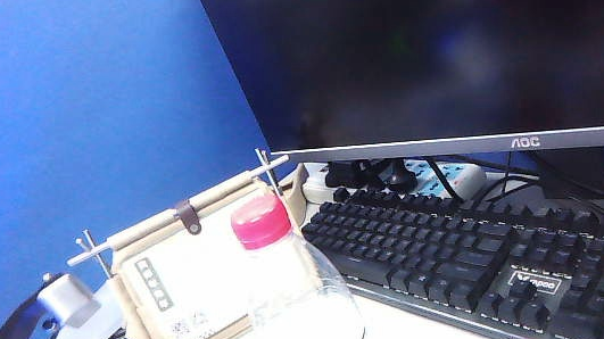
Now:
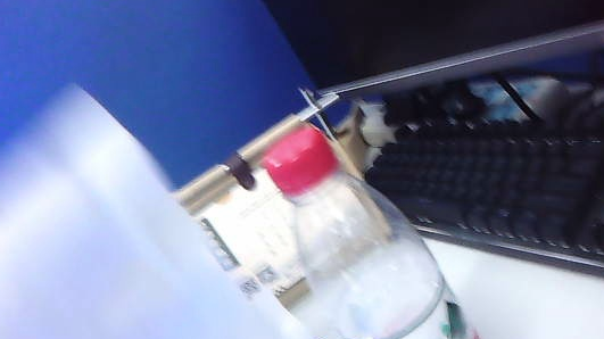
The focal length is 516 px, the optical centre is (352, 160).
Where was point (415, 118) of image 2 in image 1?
[353, 183]
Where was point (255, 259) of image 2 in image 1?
[189, 302]
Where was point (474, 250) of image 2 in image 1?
[394, 309]
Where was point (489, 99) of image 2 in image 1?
[419, 174]
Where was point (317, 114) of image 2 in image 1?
[267, 171]
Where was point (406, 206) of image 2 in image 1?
[339, 264]
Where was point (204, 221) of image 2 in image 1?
[145, 260]
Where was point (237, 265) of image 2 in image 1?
[171, 306]
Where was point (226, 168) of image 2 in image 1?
[175, 213]
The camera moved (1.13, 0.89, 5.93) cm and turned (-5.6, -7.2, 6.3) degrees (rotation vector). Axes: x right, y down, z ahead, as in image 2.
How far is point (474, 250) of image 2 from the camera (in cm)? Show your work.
Match in image 1: (394, 309)
Lens distortion: small
Without the rotation = (394, 309) rotated by (5.6, 7.2, -6.3) degrees = (472, 249)
Shift in x = 472 - 474 = -2 px, too small to triangulate
Depth ~ 46.2 cm
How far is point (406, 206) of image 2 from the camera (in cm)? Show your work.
Match in image 1: (339, 264)
Lens distortion: small
Without the rotation = (339, 264) rotated by (5.6, 7.2, -6.3) degrees = (412, 210)
Shift in x = 412 - 406 = 6 px, too small to triangulate
Depth ~ 51.9 cm
